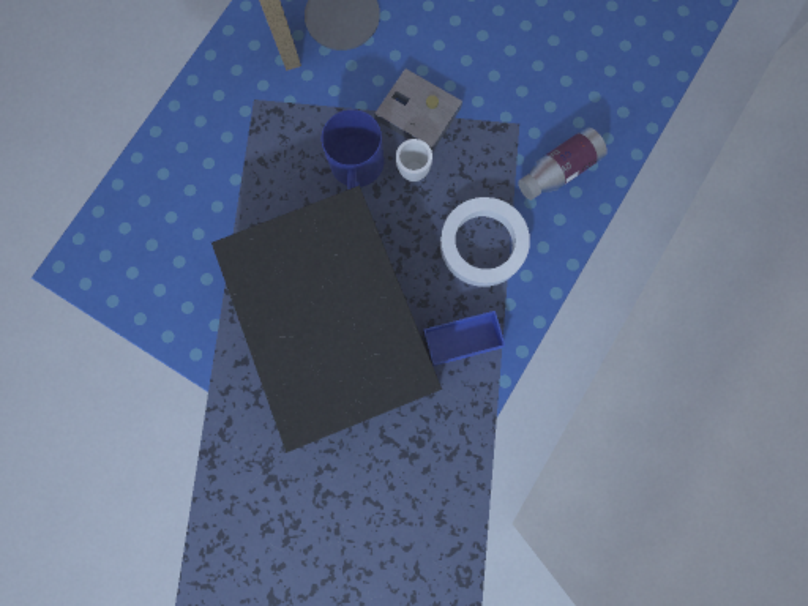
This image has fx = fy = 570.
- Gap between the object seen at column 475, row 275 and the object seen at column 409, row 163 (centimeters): 6
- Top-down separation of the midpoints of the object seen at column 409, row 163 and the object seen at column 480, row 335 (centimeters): 23
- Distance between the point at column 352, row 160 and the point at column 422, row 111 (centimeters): 11
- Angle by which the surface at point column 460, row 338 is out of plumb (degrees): 90
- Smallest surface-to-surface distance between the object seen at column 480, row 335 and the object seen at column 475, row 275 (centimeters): 4
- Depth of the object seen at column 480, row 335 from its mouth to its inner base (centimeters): 3
